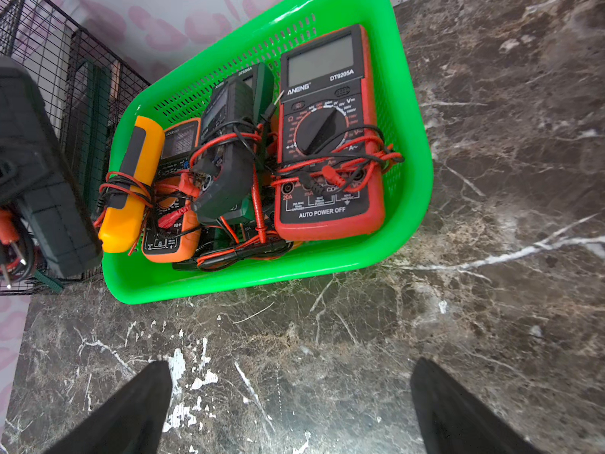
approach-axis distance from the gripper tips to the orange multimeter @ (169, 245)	19.3 cm
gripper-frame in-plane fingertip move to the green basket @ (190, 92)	Left by 13.7 cm; up by 8.8 cm
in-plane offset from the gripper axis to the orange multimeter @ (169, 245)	Left by 14.1 cm; down by 5.9 cm
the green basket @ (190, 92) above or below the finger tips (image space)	Above
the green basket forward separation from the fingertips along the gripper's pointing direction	32.1 cm
